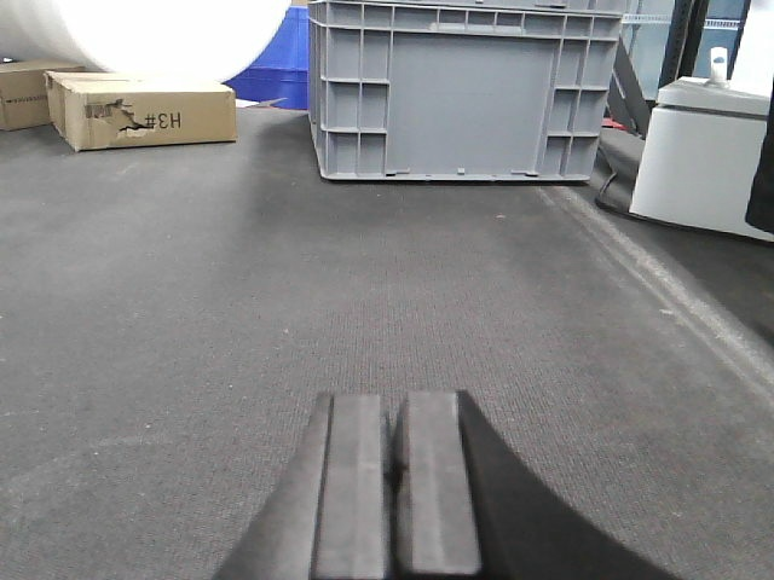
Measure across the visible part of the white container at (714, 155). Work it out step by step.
True size ~ 14.8 cm
Edge pixels: (701, 227), (727, 89)
Size in the image = sqrt((727 - 701)**2 + (227 - 89)**2) = 140 px
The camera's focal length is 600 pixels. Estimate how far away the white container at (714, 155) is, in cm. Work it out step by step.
Distance = focal length * true size / size in the image = 600 * 14.8 / 140 = 63.4 cm
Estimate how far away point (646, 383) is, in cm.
39.8
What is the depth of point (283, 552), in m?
0.071
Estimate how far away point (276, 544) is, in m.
0.073
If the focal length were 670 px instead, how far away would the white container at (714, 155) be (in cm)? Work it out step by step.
Distance = focal length * true size / size in the image = 670 * 14.8 / 140 = 70.8 cm
